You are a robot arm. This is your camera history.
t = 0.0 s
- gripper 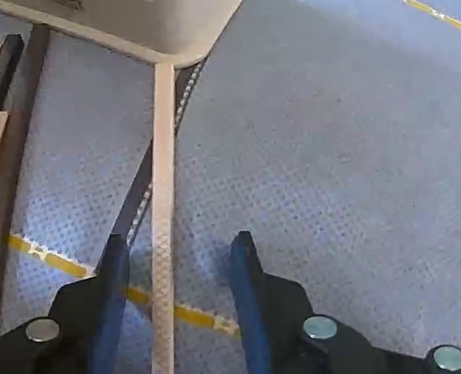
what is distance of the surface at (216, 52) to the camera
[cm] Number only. 17.6
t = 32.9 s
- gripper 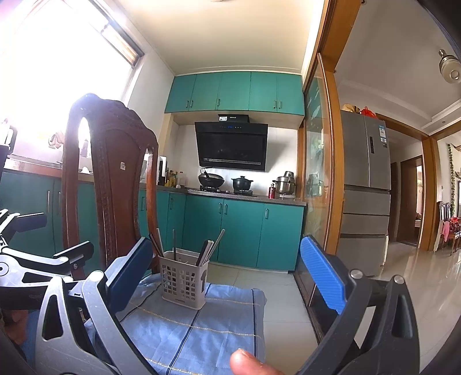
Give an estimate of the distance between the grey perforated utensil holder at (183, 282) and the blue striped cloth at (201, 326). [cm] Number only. 14.7
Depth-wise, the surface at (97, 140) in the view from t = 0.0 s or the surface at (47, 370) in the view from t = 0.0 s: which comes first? surface at (47, 370) in the view from t = 0.0 s
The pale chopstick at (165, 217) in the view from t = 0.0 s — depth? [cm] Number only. 14.5
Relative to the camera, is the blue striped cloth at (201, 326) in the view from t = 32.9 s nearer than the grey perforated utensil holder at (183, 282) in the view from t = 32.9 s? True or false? true
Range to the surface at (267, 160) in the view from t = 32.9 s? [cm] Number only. 243.4
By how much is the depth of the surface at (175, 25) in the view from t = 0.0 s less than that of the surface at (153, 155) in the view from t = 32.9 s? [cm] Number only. 53.2
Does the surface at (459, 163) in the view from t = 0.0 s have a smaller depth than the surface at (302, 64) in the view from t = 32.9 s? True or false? true
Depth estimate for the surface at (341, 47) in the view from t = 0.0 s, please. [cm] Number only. 18.3
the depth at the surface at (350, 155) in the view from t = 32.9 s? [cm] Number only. 158.2
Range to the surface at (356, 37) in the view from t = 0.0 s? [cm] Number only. 18.7
